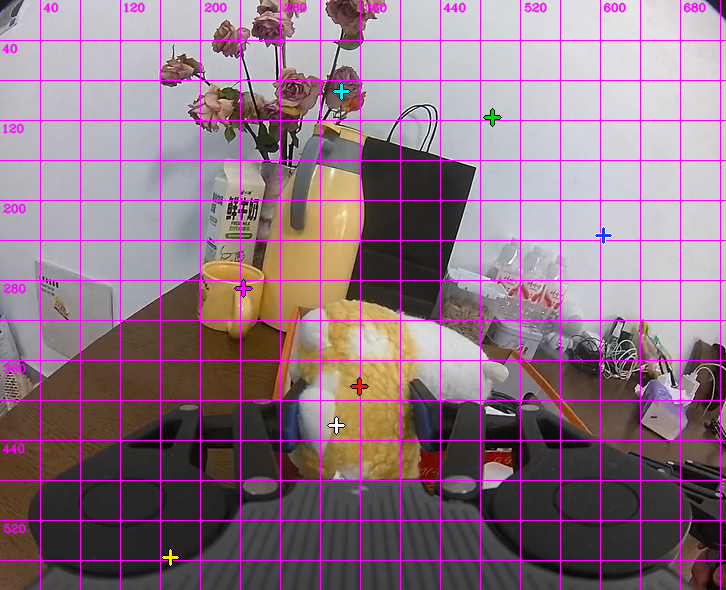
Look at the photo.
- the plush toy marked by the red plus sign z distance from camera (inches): 5.1
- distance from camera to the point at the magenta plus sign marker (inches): 16.9
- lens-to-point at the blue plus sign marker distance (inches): 26.4
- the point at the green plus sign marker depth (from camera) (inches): 23.8
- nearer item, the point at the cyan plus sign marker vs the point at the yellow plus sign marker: point at the yellow plus sign marker
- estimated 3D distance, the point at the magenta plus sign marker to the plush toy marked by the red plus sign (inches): 13.4
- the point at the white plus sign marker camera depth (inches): 4.8
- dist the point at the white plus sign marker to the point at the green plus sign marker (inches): 28.2
